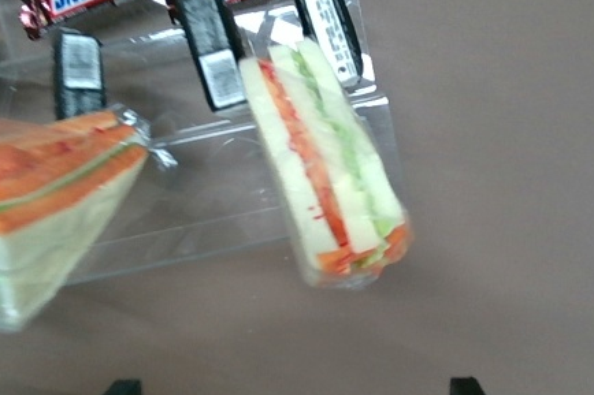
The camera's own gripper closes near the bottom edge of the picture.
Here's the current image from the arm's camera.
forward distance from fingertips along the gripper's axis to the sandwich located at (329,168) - 0.104 m
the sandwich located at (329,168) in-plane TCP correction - right 0.007 m; up 0.057 m
